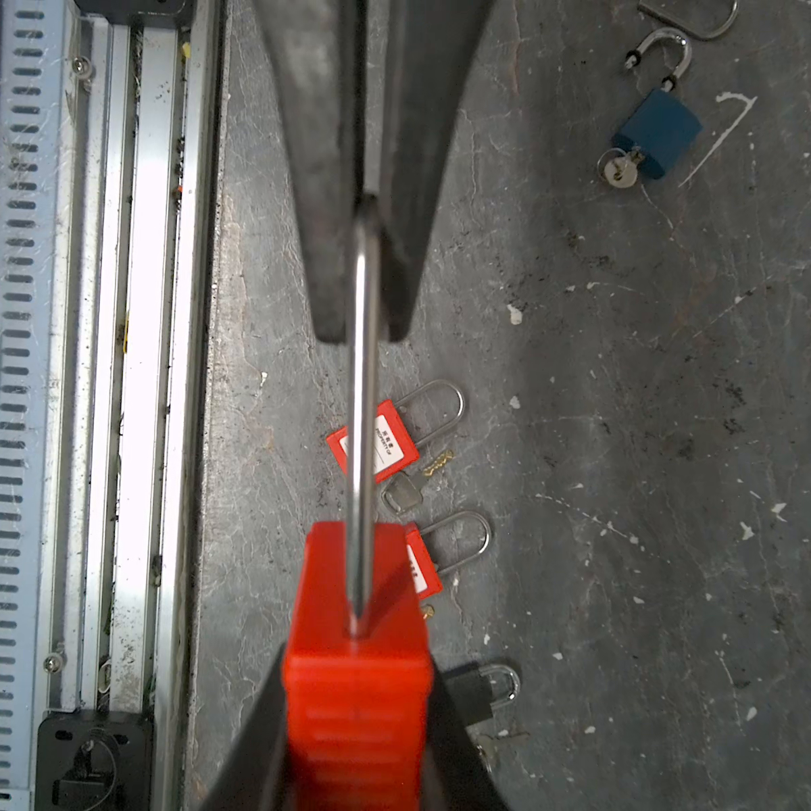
Listing the blue padlock at 655,137 and the silver key at 403,495 by position from left to right, someone accidentally reversed the order. Which ended up first, the silver key at 403,495 or the blue padlock at 655,137?
A: the blue padlock B: the silver key
A
If I want to set a napkin beside the blue padlock at 655,137 on the side facing the silver key at 403,495, which side of the blue padlock at 655,137 is that in the image, left or right?
A: left B: right
A
